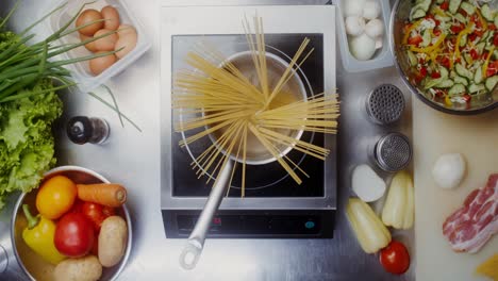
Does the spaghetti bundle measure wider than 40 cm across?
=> No
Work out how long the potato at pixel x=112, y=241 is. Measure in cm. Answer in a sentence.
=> Lengthwise, the potato at pixel x=112, y=241 comes in at around 9 cm.
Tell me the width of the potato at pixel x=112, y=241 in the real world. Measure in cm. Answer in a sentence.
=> The breadth of the potato at pixel x=112, y=241 is about 5 cm.
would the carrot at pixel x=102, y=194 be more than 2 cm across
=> Yes
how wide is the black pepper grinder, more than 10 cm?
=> No
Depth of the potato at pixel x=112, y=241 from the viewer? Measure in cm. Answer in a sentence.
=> Judging by eye, the potato at pixel x=112, y=241 is 141 cm from the camera.
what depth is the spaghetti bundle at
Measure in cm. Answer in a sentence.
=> The camera sees the spaghetti bundle at a depth of 129 cm.
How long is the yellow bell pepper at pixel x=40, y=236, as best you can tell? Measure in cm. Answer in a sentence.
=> The longest measurement of the yellow bell pepper at pixel x=40, y=236 is around 13 cm.
